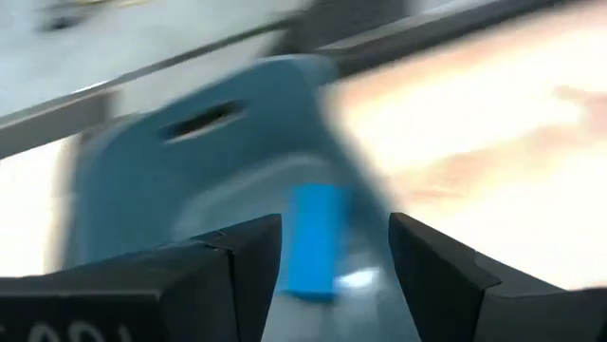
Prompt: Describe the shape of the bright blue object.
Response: A rectangular block

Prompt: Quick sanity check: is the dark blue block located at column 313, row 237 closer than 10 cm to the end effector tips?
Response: yes

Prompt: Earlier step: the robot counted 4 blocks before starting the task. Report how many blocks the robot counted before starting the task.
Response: The robot counted 4 blocks before starting the task.

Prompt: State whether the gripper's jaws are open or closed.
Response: The gripper's jaws are open.

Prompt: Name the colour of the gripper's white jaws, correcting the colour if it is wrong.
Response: Black

